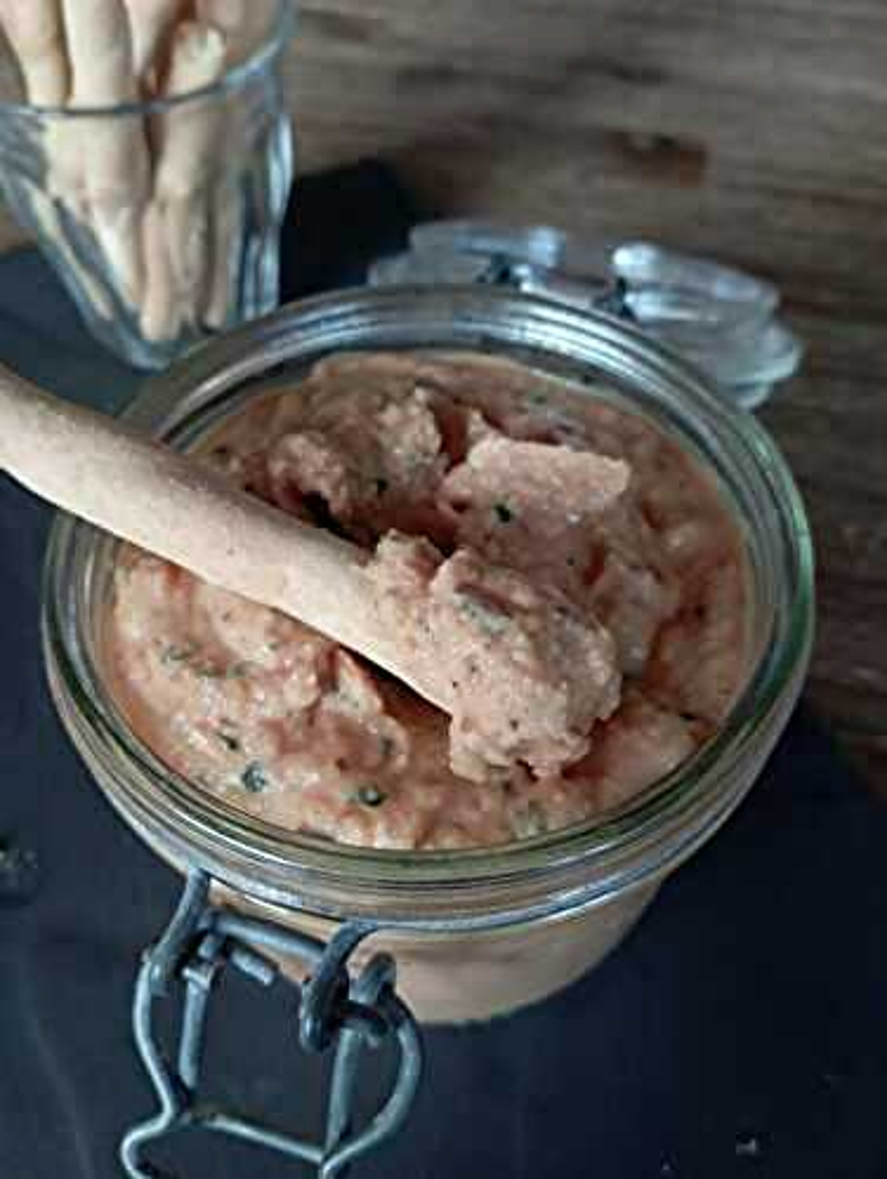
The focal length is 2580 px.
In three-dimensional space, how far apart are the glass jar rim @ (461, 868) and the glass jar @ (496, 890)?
7mm
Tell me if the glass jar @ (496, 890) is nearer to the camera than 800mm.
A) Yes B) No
A
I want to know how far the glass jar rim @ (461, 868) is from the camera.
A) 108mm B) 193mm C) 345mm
C
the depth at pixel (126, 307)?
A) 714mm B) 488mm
B
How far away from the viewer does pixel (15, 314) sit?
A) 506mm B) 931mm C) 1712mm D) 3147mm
A
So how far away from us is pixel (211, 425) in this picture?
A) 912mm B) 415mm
B
